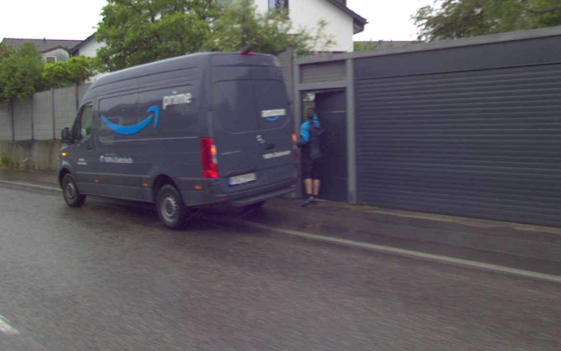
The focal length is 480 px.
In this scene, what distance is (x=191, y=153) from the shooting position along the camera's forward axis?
699cm

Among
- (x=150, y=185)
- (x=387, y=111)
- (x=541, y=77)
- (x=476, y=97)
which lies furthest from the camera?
(x=387, y=111)

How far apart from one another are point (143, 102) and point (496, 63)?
5490mm

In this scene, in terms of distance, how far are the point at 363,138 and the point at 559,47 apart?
11.0ft

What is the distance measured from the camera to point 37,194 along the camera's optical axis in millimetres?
13271

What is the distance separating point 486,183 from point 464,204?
17.6 inches

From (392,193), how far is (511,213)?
190 centimetres

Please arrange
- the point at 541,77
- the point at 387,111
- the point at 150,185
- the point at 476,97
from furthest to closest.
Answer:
1. the point at 387,111
2. the point at 150,185
3. the point at 476,97
4. the point at 541,77

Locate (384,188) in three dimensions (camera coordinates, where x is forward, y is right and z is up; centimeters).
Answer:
(840, 181, -21)

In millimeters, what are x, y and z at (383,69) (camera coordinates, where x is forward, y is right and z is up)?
(8127, 1769, 1768)

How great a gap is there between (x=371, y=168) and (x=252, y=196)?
95.9 inches

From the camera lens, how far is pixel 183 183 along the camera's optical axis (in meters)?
7.17

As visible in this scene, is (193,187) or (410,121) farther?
(410,121)

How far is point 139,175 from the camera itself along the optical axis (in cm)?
797

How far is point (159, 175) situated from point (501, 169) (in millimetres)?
5196

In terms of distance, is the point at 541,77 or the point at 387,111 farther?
the point at 387,111

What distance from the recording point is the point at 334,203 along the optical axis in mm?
9064

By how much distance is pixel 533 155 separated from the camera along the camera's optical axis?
6.79m

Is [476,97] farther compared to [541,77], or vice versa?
[476,97]

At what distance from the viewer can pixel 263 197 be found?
23.8 feet

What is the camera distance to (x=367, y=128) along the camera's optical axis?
27.8 ft

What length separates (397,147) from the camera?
8.14m

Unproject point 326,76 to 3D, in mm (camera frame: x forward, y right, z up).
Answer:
(8963, 872, 1807)
